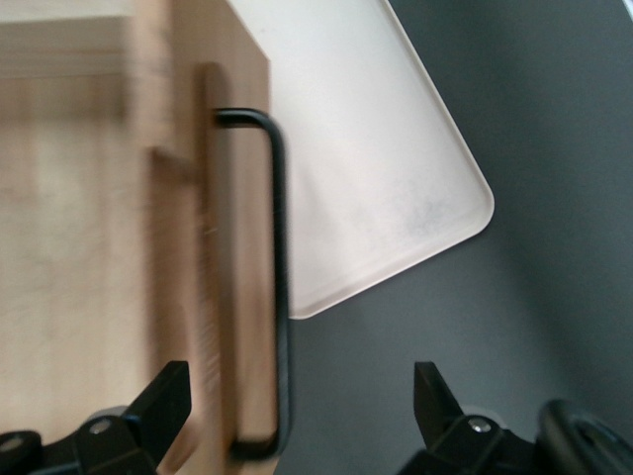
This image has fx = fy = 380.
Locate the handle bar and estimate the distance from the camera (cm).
(281,287), 19.1 centimetres

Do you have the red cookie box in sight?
Nope

